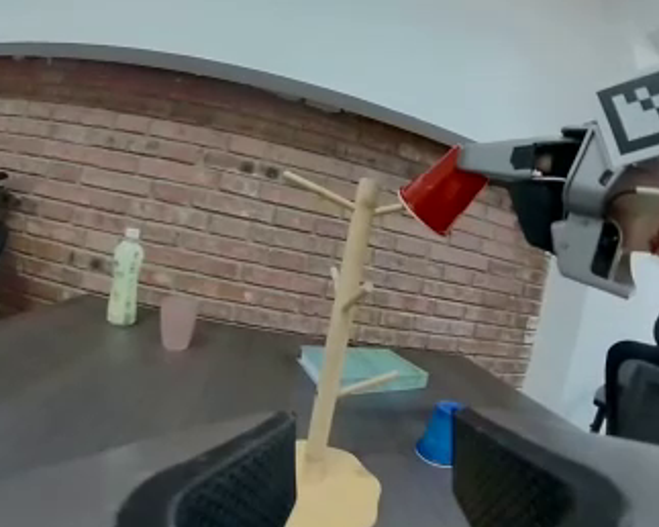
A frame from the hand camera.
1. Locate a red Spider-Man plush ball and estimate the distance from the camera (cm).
not found
2. the spot at pixel (x=392, y=517) or the spot at pixel (x=464, y=70) nearer to camera
the spot at pixel (x=392, y=517)
3. Point to the tree, then give the depth in cm.
(x=337, y=348), 29.3 cm
4. What is the Euclidean distance between the spot at pixel (x=300, y=62) and the spot at pixel (x=239, y=346)?
73.2 cm
5. Point to a red cup, then give the depth in cm.
(x=439, y=188), 26.1 cm
